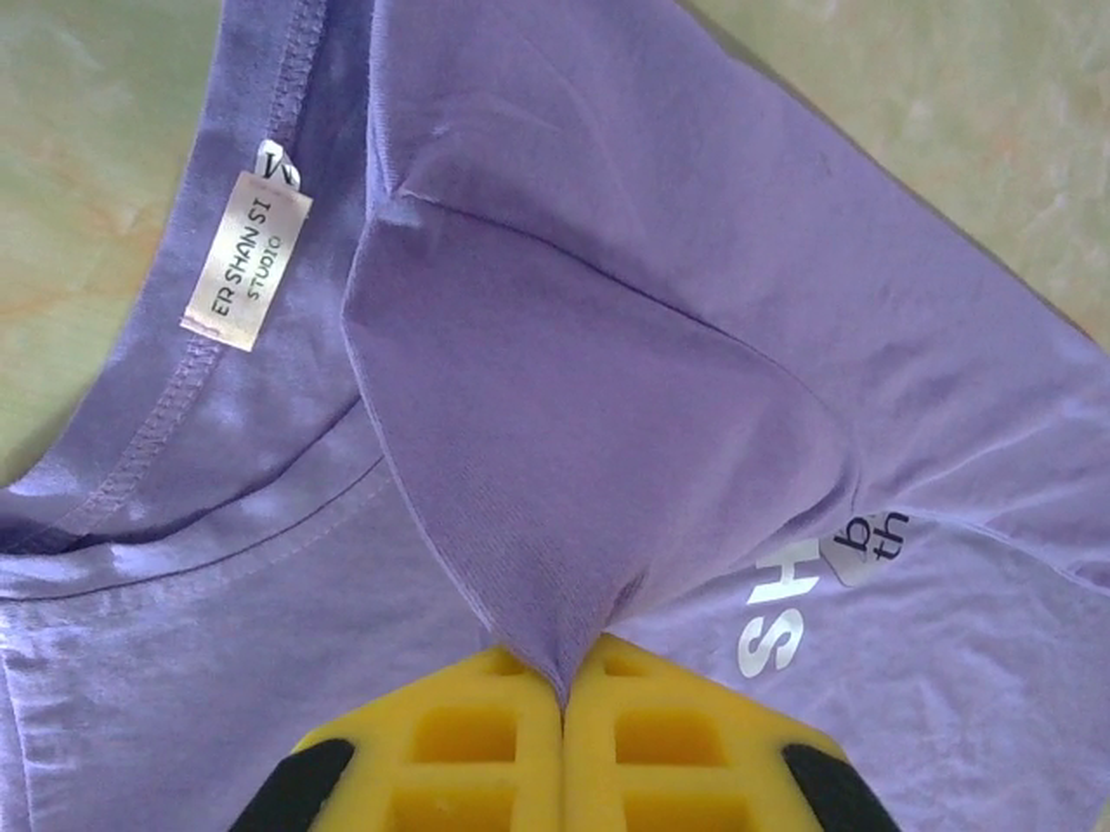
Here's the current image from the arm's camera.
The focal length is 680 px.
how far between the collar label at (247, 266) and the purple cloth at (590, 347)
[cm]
8.6
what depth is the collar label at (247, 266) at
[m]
0.161
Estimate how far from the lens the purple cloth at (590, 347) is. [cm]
17.7
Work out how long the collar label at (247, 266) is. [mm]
41
